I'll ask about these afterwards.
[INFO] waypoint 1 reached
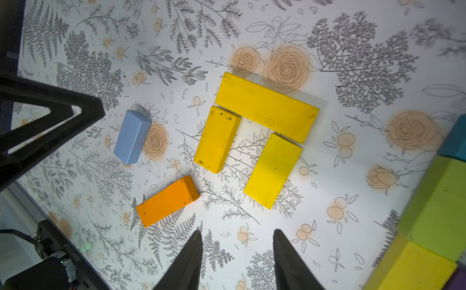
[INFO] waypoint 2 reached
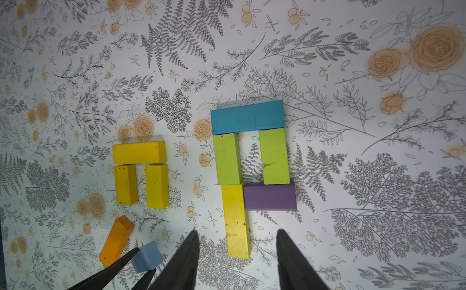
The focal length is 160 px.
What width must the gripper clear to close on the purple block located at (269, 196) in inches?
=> 1.1
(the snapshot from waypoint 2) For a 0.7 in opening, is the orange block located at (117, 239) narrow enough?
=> no
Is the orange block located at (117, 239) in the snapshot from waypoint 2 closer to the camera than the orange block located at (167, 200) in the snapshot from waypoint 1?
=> no
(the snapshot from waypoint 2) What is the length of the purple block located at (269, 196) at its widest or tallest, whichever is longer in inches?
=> 2.4
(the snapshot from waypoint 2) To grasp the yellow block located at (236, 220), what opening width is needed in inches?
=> 1.1
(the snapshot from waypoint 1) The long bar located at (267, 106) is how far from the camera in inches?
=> 5.6
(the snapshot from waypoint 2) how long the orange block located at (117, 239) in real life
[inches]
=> 3.5
